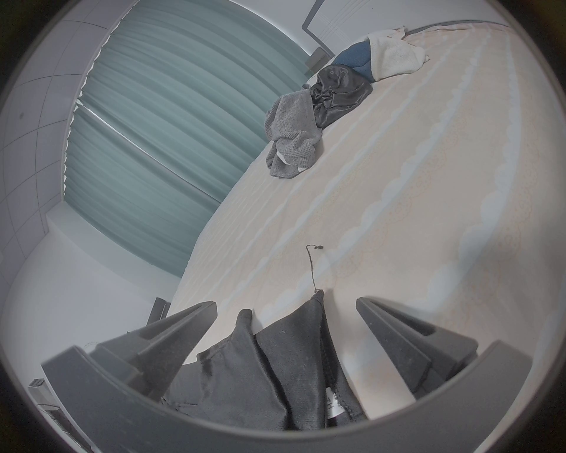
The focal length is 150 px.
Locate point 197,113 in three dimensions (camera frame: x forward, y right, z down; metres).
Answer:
(1.072, -0.771, -1.023)

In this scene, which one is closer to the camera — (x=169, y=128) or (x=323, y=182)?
(x=323, y=182)

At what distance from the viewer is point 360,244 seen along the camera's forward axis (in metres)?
0.116

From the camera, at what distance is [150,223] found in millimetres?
1606

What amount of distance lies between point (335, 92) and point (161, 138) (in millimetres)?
1650

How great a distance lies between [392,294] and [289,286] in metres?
0.099

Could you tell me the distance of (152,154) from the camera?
46.15 inches

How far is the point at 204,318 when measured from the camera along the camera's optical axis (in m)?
0.075

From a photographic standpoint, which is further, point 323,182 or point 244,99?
point 244,99

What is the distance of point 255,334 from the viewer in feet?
0.470

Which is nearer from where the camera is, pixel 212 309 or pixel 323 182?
pixel 212 309

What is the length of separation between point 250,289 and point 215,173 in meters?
1.507

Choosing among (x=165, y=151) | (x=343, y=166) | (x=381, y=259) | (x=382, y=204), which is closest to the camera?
(x=381, y=259)

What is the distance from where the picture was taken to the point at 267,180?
0.439m

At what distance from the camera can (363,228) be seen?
0.399ft

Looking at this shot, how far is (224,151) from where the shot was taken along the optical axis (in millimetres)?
1319

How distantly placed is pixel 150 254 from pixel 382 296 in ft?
9.066

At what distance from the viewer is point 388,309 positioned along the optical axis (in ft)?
0.243

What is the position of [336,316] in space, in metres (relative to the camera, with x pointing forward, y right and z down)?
(0.100, 0.040, 0.067)

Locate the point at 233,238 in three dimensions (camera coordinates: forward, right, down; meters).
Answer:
(0.395, -0.130, 0.031)

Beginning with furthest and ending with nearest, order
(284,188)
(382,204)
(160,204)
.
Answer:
(160,204) → (284,188) → (382,204)

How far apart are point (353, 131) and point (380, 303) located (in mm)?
248

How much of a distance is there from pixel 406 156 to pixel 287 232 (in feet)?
0.540
